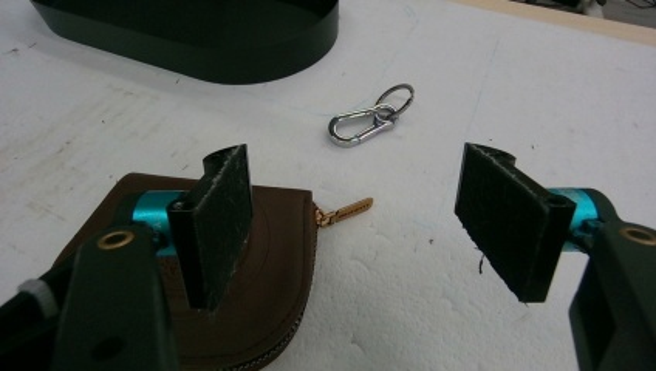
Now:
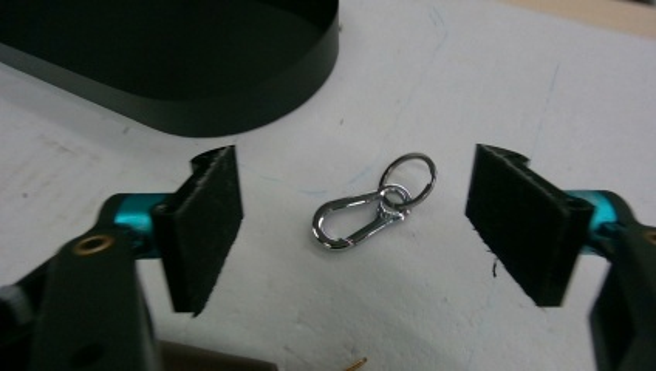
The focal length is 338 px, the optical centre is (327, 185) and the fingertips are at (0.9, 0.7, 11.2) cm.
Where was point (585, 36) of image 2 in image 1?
[516, 23]
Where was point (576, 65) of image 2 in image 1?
[510, 40]
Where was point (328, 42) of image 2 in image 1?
[331, 21]
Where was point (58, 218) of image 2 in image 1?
[131, 134]
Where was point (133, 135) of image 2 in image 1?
[183, 83]
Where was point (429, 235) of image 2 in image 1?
[411, 138]
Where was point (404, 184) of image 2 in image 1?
[392, 103]
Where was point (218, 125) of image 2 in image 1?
[250, 75]
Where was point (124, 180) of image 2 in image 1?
[180, 111]
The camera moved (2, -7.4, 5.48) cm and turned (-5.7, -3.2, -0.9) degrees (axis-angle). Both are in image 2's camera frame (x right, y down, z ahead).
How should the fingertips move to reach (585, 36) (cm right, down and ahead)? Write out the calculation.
Match in image 1: (516, 23)
Lens distortion: small
Corrected for the turn = (516, 23) rotated by (5.7, 3.2, 0.9) degrees = (556, -24)
Parallax in y = -24 − 36 = -60 px
Pixels from centre = -24 − 185 = -209 px
Depth = (focal length × move down − pixels from centre × move ahead) / parallax = (338 × (-7.4) − (-209) × 5.48) / (-60) = (-2501.2 − (-1145.32)) / (-60) = -1355.88 / (-60) = 22.6 cm
Right of the camera ≈ 17.5 cm
Down from the camera ≈ -10.0 cm
Offset = (right, down, depth) − fingertips = (17.5, -10.0, 22.6) − (0.9, 0.7, 11.2) = (16.6, -10.7, 11.4) cm
Is that point where the fingertips would close? no
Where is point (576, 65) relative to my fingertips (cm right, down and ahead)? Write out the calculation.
Match in image 1: (510, 40)
Lens distortion: small
Corrected for the turn = (510, 40) rotated by (5.7, 3.2, 0.9) degrees = (548, -4)
Parallax in y = -4 − 65 = -69 px
Pixels from centre = -4 − 185 = -189 px
Depth = (focal length × move down − pixels from centre × move ahead) / parallax = (338 × (-7.4) − (-189) × 5.48) / (-69) = (-2501.2 − (-1035.72)) / (-69) = -1465.48 / (-69) = 21.2 cm
Right of the camera ≈ 15.8 cm
Down from the camera ≈ -7.6 cm
Offset = (right, down, depth) − fingertips = (15.8, -7.6, 21.2) − (0.9, 0.7, 11.2) = (14.9, -8.3, 10.0) cm
Is that point where the fingertips would close? no
